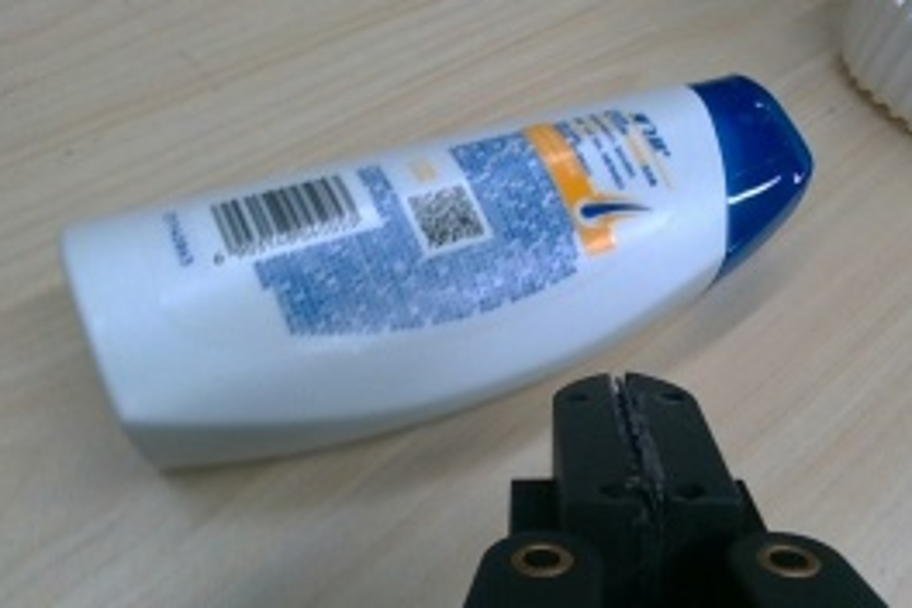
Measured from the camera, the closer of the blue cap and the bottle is the bottle.
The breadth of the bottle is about 0.055 metres.
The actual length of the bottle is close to 0.158 metres.
